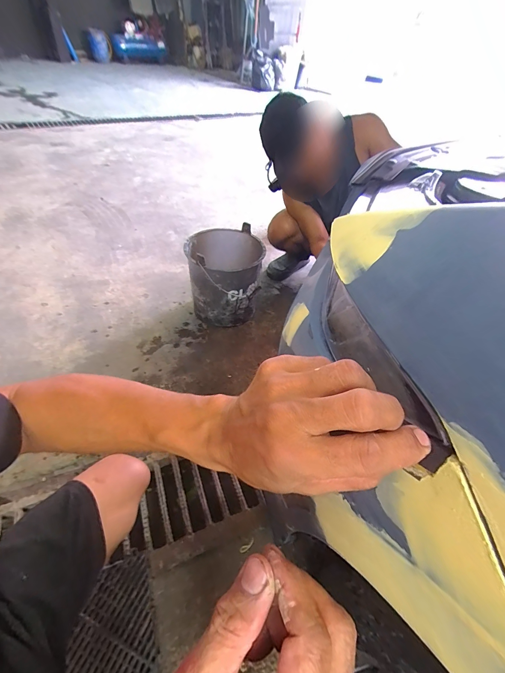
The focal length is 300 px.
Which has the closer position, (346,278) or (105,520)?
(346,278)

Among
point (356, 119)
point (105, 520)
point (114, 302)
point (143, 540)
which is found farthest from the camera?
point (114, 302)

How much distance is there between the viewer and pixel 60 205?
2.169 metres

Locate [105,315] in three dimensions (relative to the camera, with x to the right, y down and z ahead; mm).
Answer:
(-627, -90, 1279)

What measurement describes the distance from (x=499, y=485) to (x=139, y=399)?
0.256 metres

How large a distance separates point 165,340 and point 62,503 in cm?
71.4

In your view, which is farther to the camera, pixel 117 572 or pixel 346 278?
pixel 117 572

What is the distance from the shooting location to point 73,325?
1.205 meters

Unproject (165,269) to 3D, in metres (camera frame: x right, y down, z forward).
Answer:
(-0.436, -0.335, 1.500)

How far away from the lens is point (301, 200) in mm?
1120

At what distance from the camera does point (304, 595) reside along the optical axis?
0.160 meters

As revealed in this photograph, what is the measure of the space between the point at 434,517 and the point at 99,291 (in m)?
1.471

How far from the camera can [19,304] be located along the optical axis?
1.292 m

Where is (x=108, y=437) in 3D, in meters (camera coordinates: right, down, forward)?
(-0.130, 0.092, 0.272)

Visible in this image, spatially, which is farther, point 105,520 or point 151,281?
point 151,281

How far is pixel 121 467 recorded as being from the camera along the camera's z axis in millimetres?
593

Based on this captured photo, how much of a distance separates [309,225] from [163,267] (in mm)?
754

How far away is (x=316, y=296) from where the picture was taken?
0.407 m

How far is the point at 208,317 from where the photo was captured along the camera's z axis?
1.199 m

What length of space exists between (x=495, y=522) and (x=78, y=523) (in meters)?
0.576

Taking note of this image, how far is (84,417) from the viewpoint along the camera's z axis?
0.896 feet

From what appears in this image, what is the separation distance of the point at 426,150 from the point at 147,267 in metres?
1.266

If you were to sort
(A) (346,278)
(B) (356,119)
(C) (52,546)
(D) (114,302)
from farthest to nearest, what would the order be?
(D) (114,302) → (B) (356,119) → (C) (52,546) → (A) (346,278)
